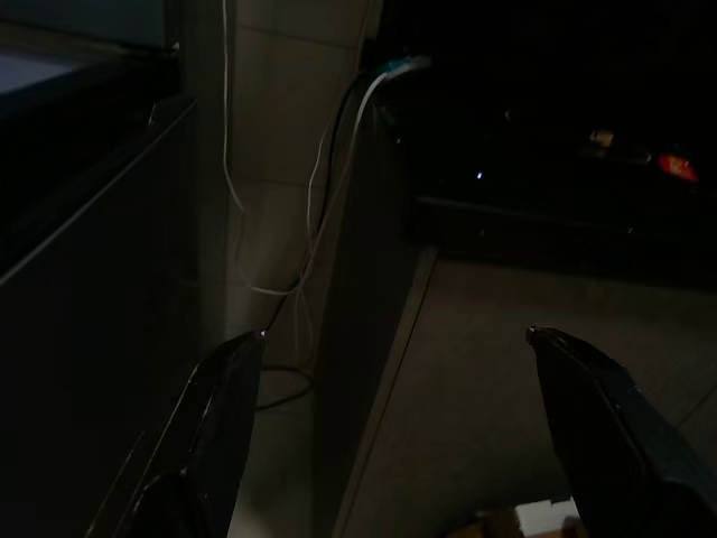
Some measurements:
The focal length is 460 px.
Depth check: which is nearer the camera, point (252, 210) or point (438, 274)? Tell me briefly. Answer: Looks like point (438, 274).
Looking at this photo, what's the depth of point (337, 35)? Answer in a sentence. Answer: It's 30.0 inches away.
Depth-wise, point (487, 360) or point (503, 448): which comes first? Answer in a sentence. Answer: That would be point (487, 360).
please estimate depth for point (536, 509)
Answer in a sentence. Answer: It's roughly 23.2 inches from the lens.
